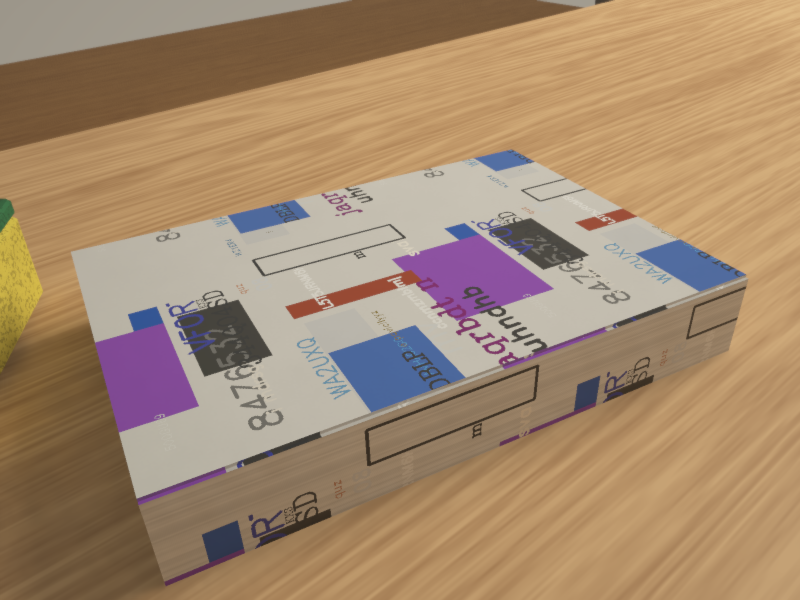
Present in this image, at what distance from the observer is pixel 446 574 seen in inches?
6.39

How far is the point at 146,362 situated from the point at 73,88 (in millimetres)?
3810

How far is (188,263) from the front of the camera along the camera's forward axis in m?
0.230

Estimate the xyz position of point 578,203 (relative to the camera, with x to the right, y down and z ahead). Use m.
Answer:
(0.066, -0.035, 0.260)

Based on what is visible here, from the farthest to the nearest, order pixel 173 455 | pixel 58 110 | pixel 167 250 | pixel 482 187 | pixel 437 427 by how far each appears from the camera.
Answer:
1. pixel 58 110
2. pixel 482 187
3. pixel 167 250
4. pixel 437 427
5. pixel 173 455

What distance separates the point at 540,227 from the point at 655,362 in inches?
2.41

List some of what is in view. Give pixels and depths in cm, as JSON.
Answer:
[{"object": "book", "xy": [378, 341], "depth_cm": 19.1}]

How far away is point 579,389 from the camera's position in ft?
0.659

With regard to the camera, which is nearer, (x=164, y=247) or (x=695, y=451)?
(x=695, y=451)

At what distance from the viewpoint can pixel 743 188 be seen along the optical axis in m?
0.333

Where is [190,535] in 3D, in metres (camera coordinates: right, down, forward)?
(-0.047, 0.053, 0.158)

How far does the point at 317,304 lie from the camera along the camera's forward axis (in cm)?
20.8

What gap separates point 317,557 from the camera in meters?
0.167

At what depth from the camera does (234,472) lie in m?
0.155

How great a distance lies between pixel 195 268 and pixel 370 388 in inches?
3.34

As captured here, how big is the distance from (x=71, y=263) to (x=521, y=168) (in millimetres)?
189

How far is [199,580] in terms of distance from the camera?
163 millimetres

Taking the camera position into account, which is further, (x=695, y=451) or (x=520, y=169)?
(x=520, y=169)
